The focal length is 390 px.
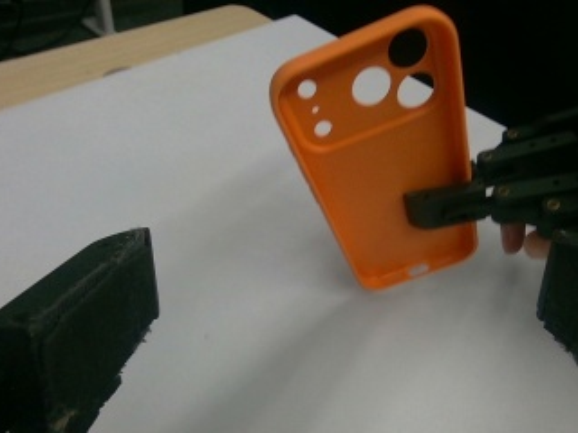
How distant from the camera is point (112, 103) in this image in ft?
1.10

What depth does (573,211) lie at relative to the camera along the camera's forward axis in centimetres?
16.5

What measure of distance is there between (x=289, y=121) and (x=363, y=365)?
0.15 m

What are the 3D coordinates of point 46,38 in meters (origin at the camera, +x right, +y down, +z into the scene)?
(-0.931, -0.684, 1.556)

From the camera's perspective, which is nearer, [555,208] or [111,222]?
[555,208]

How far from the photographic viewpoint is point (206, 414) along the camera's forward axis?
19.6cm

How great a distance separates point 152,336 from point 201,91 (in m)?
0.24

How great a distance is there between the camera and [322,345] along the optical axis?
229 mm

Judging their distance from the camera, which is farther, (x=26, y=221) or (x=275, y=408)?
(x=26, y=221)

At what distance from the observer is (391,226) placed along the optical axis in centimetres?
21.7

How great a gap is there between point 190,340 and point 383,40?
0.580 feet

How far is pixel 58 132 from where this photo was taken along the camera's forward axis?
0.995ft

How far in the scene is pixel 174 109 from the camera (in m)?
0.35

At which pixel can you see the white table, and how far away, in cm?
(112, 163), 29.3 cm

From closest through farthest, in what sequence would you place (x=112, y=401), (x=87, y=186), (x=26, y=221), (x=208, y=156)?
(x=112, y=401)
(x=26, y=221)
(x=87, y=186)
(x=208, y=156)

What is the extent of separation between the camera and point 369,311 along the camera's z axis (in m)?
0.25

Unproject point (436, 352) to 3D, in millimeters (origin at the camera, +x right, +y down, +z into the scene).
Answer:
(91, 85, 238)

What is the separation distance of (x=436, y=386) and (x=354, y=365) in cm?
5.0
